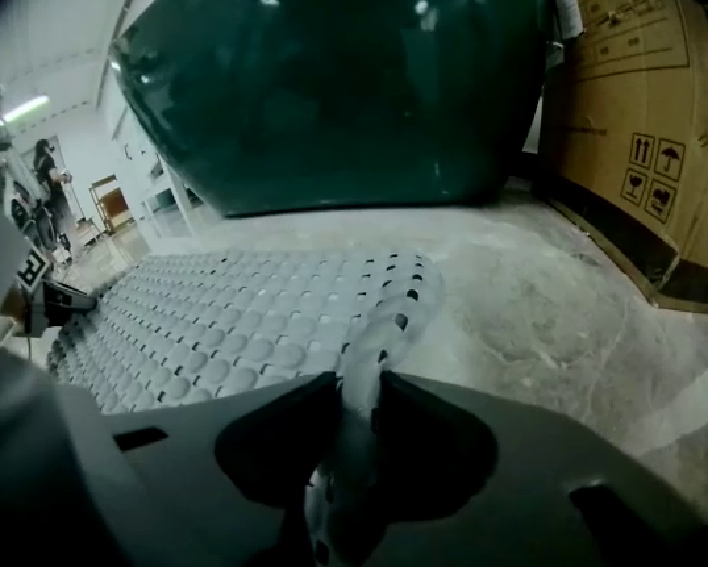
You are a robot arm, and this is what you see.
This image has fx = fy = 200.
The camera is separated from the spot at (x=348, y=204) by 37 centimeters.
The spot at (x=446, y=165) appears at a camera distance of 27 centimeters.
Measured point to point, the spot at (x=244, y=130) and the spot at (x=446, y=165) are 35 centimeters apart.
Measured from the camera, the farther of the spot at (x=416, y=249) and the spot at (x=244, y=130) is the spot at (x=244, y=130).
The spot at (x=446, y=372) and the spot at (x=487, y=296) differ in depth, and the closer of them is the spot at (x=446, y=372).
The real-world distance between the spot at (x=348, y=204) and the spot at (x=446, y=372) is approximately 34 centimeters.
